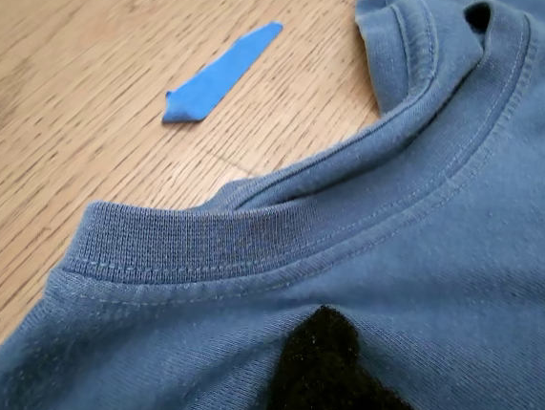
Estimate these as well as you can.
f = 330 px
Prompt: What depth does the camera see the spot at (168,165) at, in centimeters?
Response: 10.5 centimeters.

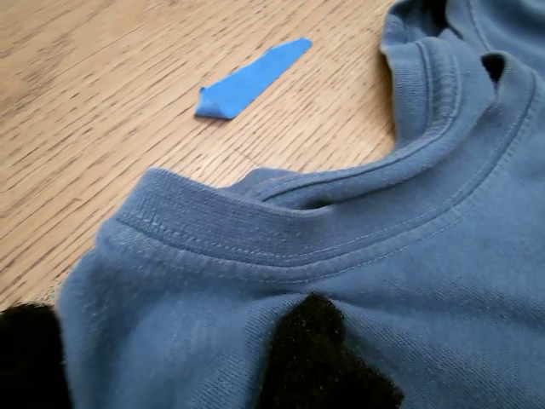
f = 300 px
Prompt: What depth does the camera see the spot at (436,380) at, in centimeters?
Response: 6.5 centimeters.

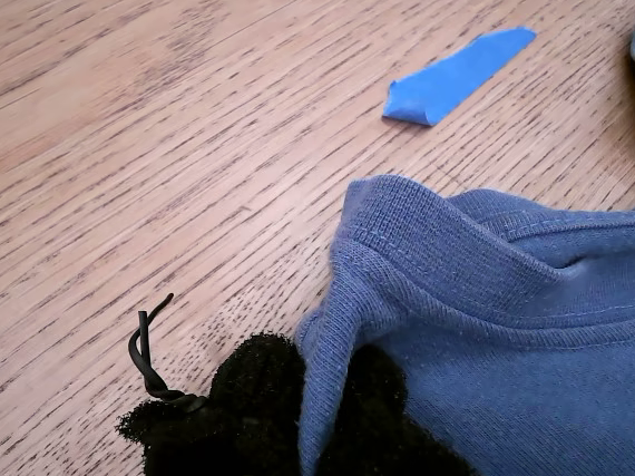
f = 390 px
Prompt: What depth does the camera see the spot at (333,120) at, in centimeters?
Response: 10.9 centimeters.

